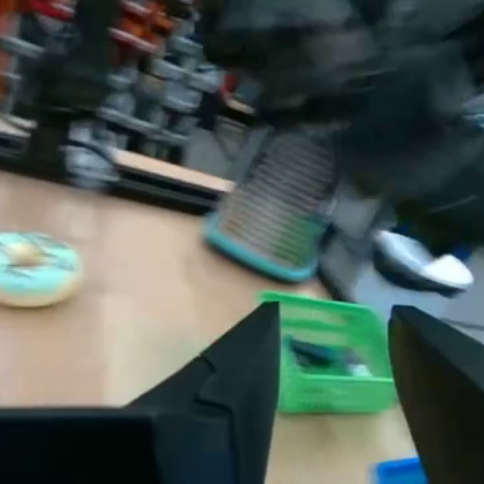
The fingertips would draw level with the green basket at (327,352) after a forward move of 29.2 centimetres.
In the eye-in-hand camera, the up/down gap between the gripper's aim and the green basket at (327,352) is 21.3 centimetres down.
